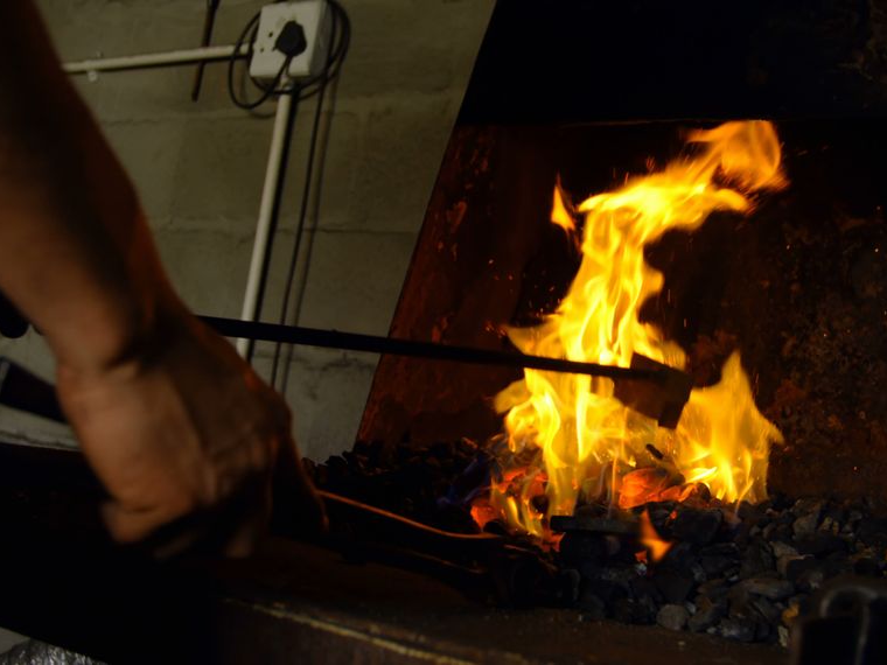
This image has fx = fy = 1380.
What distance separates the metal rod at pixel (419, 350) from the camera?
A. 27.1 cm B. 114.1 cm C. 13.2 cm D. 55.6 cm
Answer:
B. 114.1 cm
